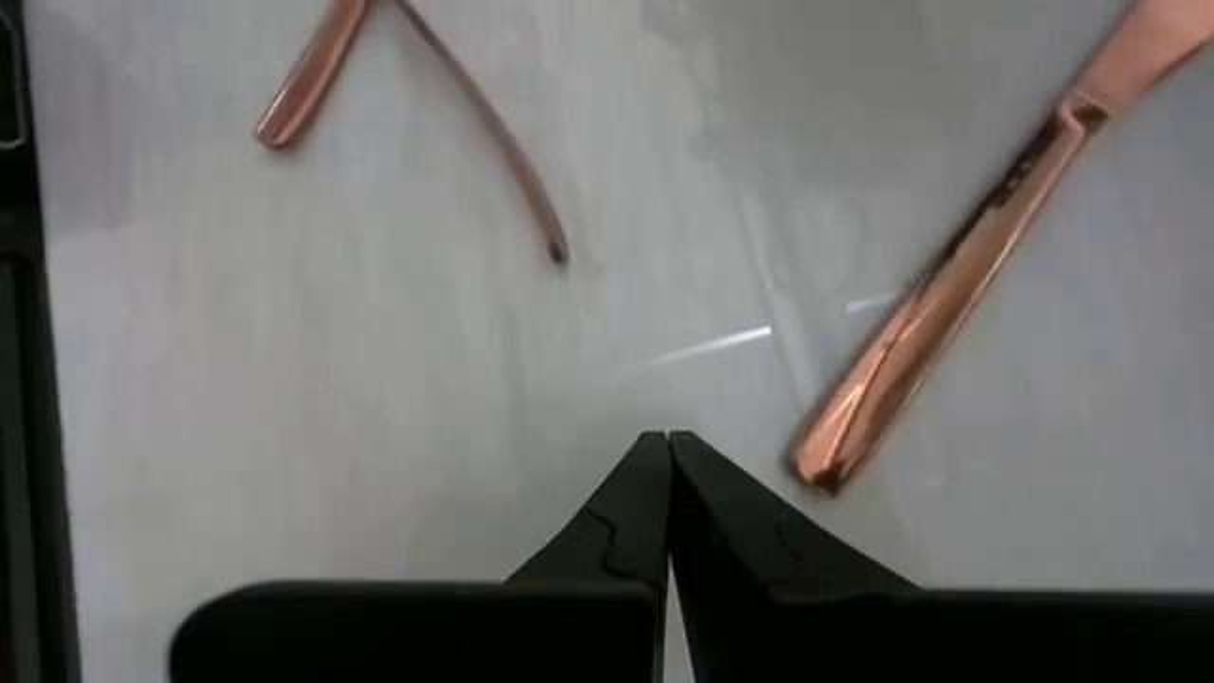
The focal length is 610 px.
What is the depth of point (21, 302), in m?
0.163
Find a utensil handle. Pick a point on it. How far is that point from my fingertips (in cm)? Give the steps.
Where the fingertips would meet: at (667, 448), depth ≈ 10.9 cm
Utensil handle: at (862, 408), depth ≈ 14.4 cm
Ahead = object depth − fingertip depth = 14.4 − 10.9 = 3.5 cm
Right of the fingertips ≈ 4.9 cm
Down from the fingertips ≈ -0.3 cm
Distance = √(ahead² + right² + down²) = √(3.5² + 4.9² + (-0.3)²) = 6.0 cm
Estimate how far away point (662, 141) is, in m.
0.161
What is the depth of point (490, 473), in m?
0.150
